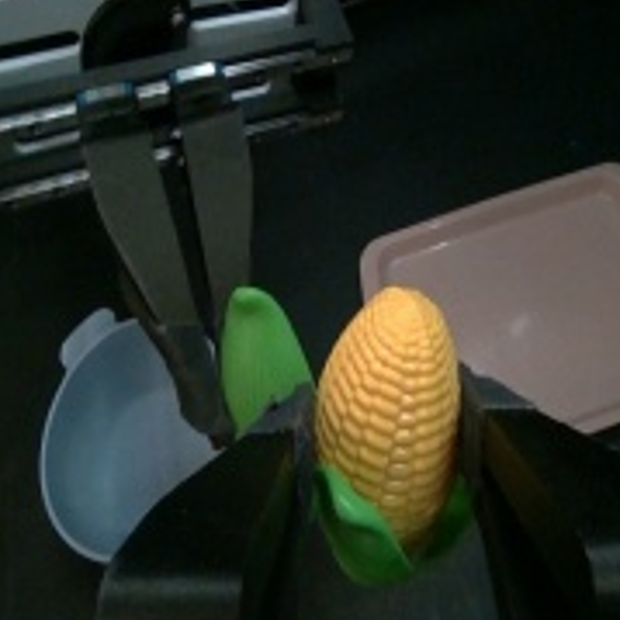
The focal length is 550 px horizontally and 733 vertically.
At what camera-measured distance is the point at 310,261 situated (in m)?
0.486

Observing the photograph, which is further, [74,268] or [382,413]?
[74,268]

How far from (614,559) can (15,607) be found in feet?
1.441

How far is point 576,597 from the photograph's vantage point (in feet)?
0.237

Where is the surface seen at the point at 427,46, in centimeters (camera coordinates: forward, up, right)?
(58.6, 21.2, 12.8)

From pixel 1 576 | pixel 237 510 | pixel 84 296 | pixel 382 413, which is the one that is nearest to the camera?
pixel 237 510

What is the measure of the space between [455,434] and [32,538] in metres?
0.400

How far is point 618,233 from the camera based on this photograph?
431 mm

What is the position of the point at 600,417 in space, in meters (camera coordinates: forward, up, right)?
(0.367, -0.057, 0.206)

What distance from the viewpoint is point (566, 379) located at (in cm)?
38.6

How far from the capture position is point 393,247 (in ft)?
1.533

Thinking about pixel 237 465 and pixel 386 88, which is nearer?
pixel 237 465

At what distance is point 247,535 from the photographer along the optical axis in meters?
0.081

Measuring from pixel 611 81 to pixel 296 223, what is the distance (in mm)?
323

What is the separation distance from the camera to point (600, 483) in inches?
3.22

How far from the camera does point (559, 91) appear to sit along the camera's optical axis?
20.41 inches

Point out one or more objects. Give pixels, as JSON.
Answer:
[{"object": "green corn husk", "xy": [261, 358]}]

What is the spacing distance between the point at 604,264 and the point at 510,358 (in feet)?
0.336
